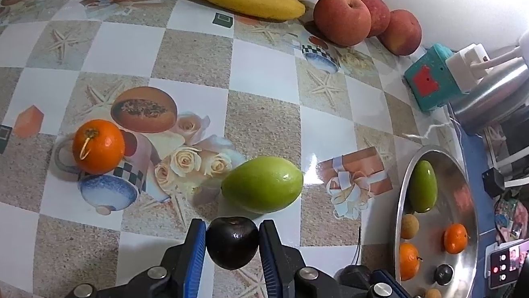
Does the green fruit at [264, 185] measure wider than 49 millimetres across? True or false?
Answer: false
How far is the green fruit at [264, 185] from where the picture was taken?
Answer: 15.3 centimetres
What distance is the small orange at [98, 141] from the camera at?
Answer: 13.9 centimetres
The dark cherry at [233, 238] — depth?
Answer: 12.0 centimetres
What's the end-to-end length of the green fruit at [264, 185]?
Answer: 5.4 centimetres
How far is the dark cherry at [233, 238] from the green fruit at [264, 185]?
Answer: 4.5 centimetres
